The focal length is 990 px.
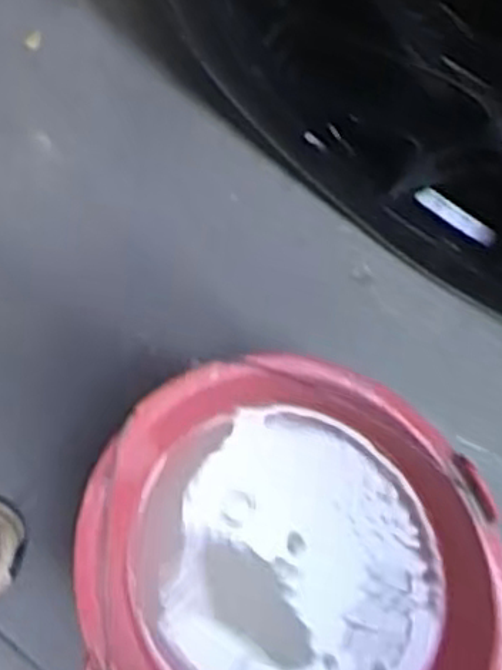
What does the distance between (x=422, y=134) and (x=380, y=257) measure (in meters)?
0.25

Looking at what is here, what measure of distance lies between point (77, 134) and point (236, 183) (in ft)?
0.54

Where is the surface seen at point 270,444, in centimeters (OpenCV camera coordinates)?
(1.8, 10.3, 95.3)

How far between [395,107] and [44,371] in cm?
41.5

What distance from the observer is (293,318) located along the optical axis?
927 mm

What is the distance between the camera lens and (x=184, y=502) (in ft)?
2.87

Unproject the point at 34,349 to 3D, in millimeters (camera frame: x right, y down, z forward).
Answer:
(-203, 14, 924)

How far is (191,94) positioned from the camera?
97.6 cm

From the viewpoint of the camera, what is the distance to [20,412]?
911mm

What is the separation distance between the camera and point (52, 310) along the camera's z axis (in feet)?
3.06

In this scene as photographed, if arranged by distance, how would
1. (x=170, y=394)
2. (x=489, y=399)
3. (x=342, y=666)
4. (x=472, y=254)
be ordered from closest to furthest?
(x=170, y=394) → (x=342, y=666) → (x=472, y=254) → (x=489, y=399)

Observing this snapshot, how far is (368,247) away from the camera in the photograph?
0.95 metres

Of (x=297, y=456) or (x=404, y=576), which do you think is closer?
(x=404, y=576)

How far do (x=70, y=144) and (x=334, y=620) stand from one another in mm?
503

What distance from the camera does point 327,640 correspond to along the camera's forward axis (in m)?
0.81

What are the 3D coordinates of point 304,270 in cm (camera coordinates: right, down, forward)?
(5.1, -6.2, 94.3)

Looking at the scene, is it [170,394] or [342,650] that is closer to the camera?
[170,394]

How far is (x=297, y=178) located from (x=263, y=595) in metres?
0.39

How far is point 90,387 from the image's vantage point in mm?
908

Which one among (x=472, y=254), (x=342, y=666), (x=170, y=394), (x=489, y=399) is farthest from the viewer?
(x=489, y=399)

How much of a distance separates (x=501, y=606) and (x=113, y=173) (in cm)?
52.0

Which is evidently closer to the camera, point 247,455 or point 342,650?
point 342,650

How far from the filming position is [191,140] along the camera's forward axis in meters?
0.96
